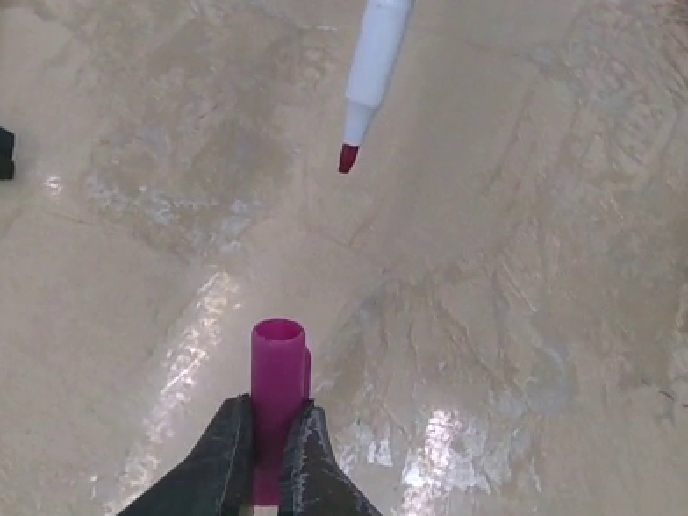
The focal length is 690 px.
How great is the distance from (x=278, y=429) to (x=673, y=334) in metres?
0.236

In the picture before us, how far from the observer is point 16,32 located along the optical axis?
31.6cm

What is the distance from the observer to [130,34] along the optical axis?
32.7 cm

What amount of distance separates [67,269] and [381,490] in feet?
0.499

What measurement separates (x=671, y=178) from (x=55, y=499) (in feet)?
1.039

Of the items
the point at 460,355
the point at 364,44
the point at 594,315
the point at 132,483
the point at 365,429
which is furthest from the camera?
the point at 594,315

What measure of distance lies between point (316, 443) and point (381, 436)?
15.3cm

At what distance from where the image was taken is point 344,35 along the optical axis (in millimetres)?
352

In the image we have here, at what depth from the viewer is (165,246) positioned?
0.283 m

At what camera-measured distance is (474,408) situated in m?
0.277

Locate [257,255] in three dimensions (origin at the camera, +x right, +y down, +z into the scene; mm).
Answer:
(-37, -1, 289)

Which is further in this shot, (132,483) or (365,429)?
(365,429)

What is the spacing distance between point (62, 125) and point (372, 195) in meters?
0.141

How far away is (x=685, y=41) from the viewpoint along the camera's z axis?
1.299ft

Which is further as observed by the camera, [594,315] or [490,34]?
[490,34]

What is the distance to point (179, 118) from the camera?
1.023ft

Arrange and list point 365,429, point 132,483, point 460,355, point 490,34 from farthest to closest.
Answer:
1. point 490,34
2. point 460,355
3. point 365,429
4. point 132,483

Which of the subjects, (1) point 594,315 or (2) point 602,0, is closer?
(1) point 594,315

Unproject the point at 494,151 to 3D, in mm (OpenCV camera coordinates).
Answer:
(72, -50, 337)

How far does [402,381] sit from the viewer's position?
0.908 ft

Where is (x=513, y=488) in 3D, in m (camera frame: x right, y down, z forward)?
(0.067, 0.091, 0.266)

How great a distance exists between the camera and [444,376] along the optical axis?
0.281 meters
